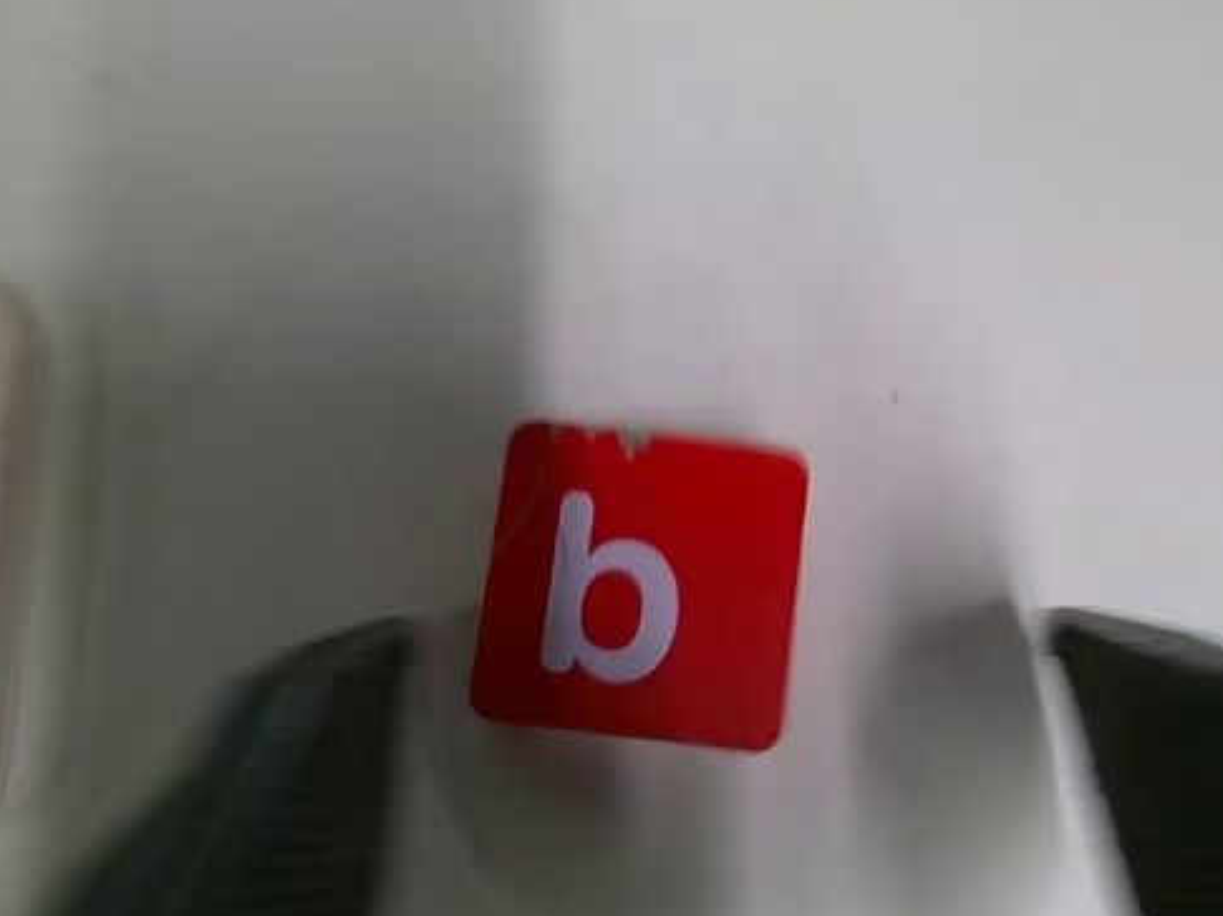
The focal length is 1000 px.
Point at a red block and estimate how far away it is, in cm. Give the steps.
Position in the image: (646, 551)
Endpoints: (490, 568), (793, 602)
Span in the image = √((793 - 490)² + (602 - 568)²) = 305 px
Physical span ≈ 3.0 cm
Distance from the camera = focal length × physical span / span in the image = 1000 × 3.0 / 305 = 9.8 cm
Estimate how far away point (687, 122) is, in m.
0.118
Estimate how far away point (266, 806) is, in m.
0.064
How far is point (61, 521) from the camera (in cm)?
10.4
